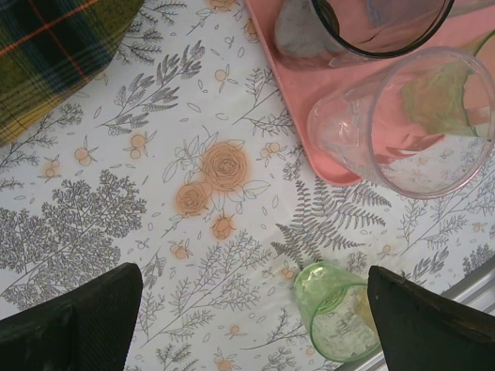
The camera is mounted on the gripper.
Relative to the gripper, how far over to the left or right is the tray at (x=302, y=86)? In centimeters, please. Round it.
Answer: right: 4 cm
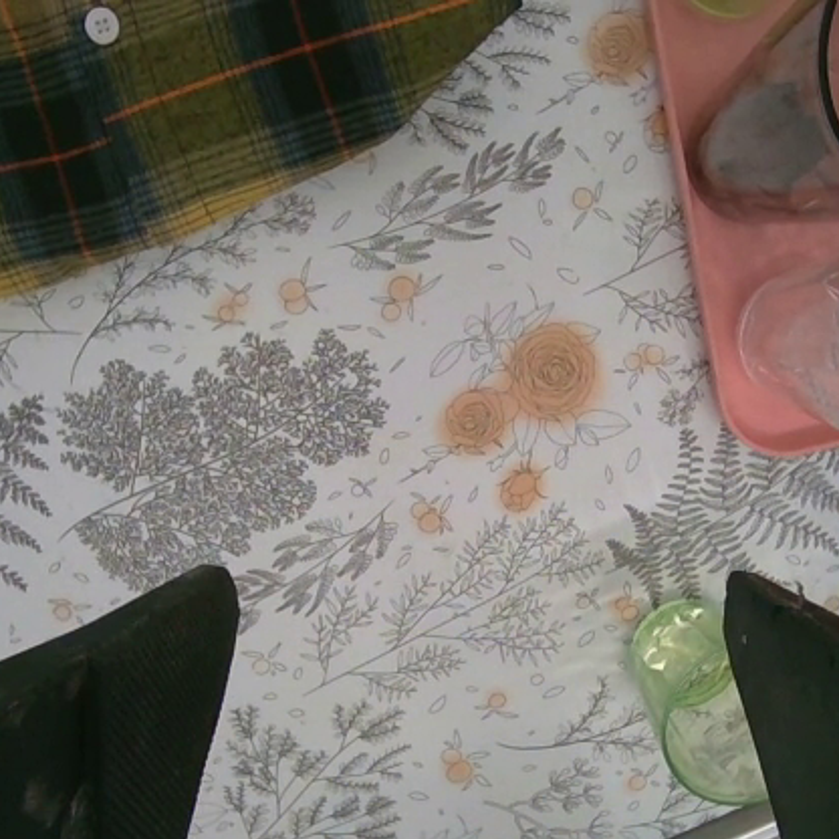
Relative to the gripper, how far over to the left or right is the plaid cloth at (x=15, y=152)? In centimeters, please. Round it.
Answer: left: 18 cm
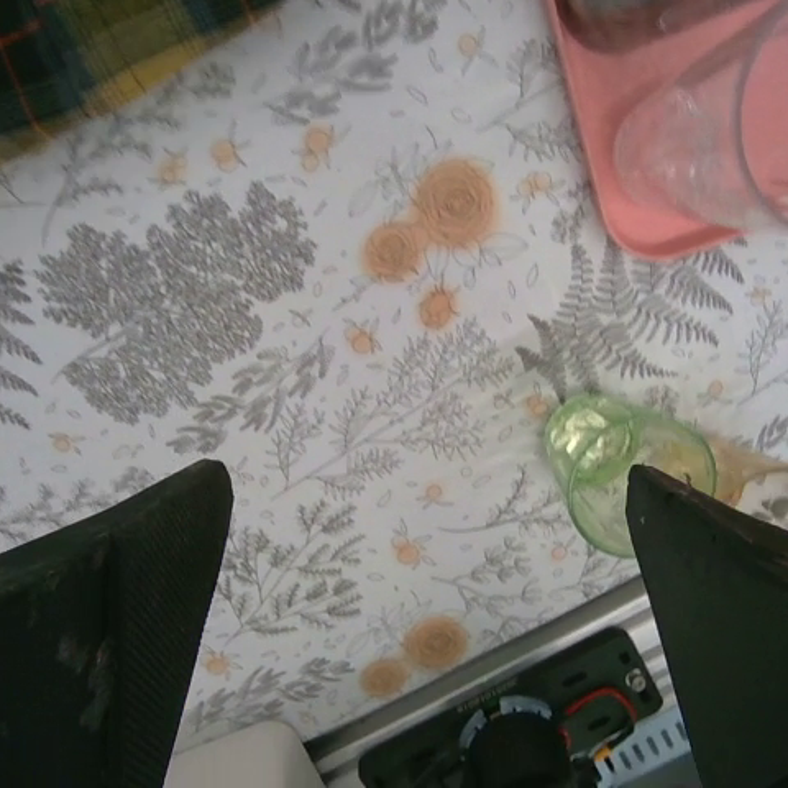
Relative to the gripper, how far over to the left or right is the plaid cloth at (x=2, y=74)? In centimeters, please. Round it.
Answer: left: 19 cm
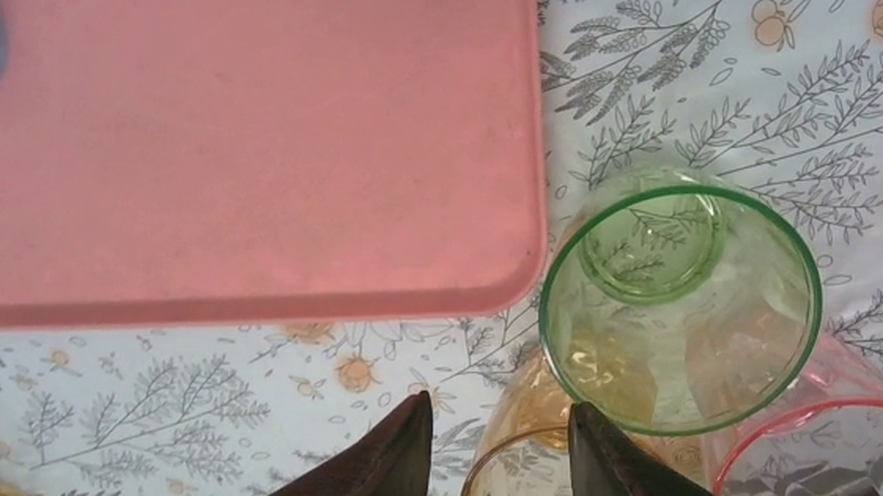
Relative to the gripper, how far over to the left or right is the salmon-pink tray at (x=257, y=137)? In centimeters, please. Round it.
Answer: left: 11 cm
